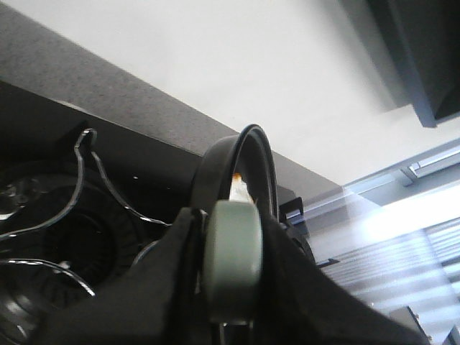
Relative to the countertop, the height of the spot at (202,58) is nine centimetres.
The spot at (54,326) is twenty-six centimetres above the countertop.
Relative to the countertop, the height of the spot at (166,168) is zero centimetres.
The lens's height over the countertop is thirty-one centimetres.
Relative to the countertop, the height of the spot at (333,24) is twenty-six centimetres.
